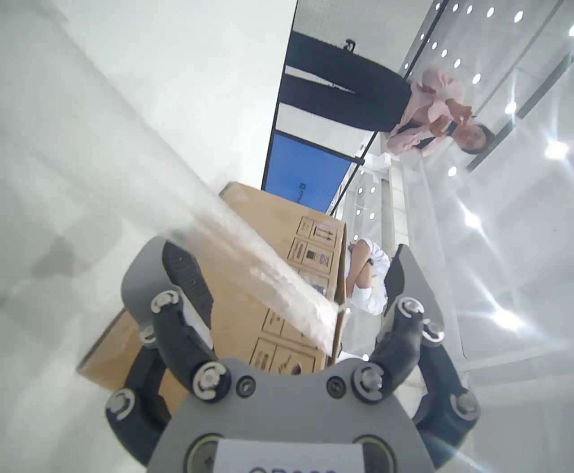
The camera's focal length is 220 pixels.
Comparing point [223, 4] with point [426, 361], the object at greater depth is point [223, 4].
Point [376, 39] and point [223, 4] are 2.147 m apart.
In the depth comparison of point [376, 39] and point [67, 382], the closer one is point [67, 382].
